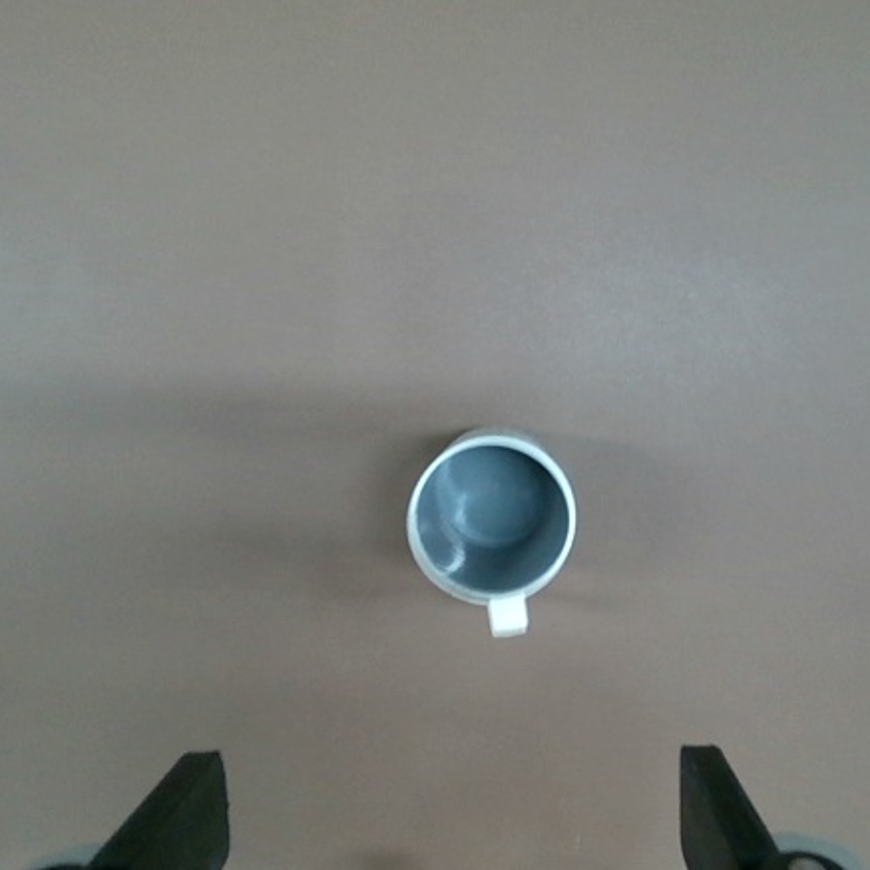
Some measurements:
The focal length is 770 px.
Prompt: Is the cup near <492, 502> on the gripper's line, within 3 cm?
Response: Yes.

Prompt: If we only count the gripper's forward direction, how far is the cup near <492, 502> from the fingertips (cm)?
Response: 31.1

